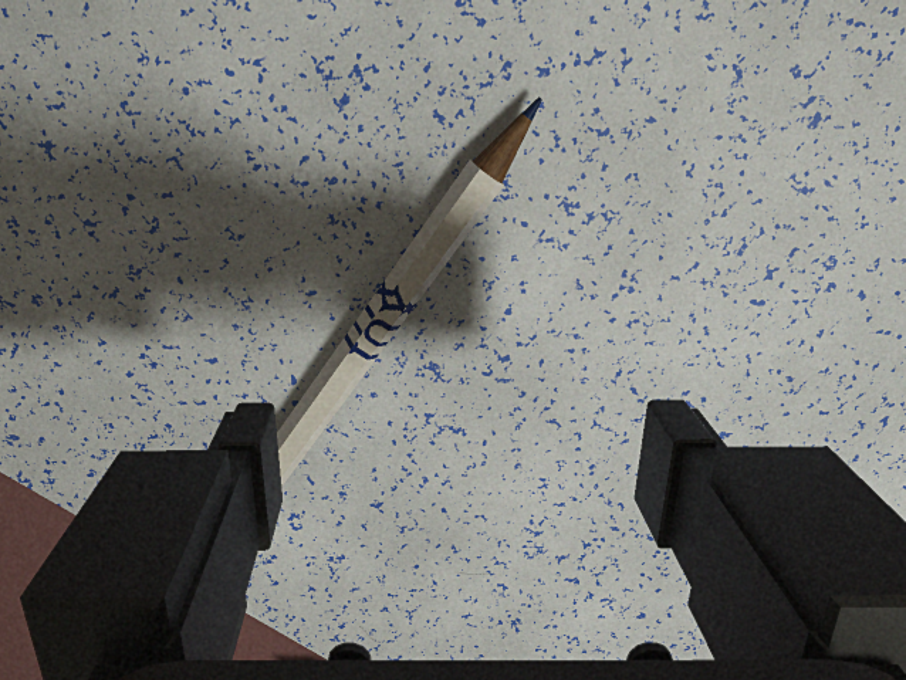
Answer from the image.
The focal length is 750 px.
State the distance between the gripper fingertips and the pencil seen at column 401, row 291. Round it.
approximately 6 cm
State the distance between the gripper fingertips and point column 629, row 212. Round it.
approximately 9 cm
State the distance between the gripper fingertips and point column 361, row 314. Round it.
approximately 7 cm
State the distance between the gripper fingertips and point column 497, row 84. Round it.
approximately 9 cm
